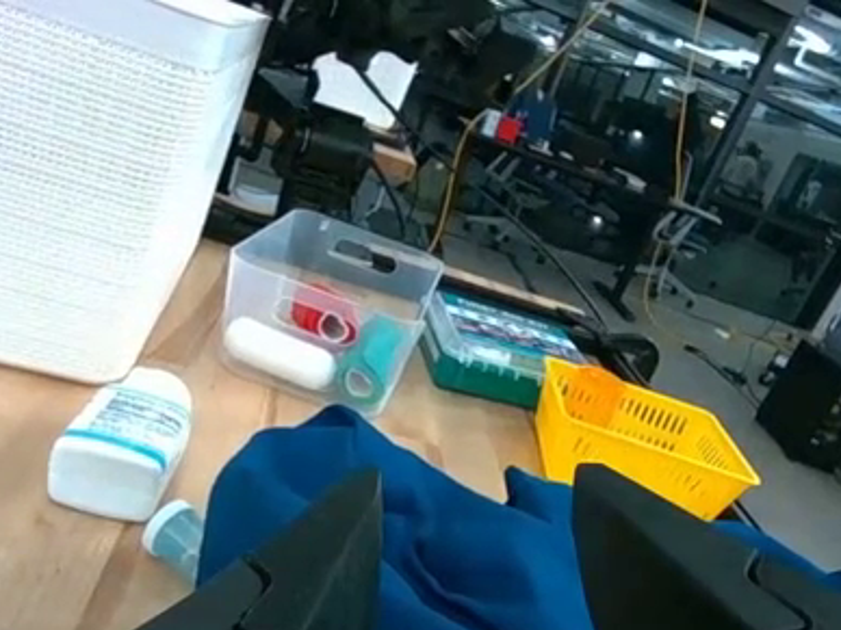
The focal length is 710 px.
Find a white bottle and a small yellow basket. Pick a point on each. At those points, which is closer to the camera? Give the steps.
White bottle: pixel (118, 451), depth ≈ 31.3 cm
Small yellow basket: pixel (610, 403), depth ≈ 58.3 cm
Comparison: 31.3 < 58.3
Closer to the camera: white bottle
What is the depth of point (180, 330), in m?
0.520
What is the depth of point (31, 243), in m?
0.365
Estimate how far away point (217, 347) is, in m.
0.516
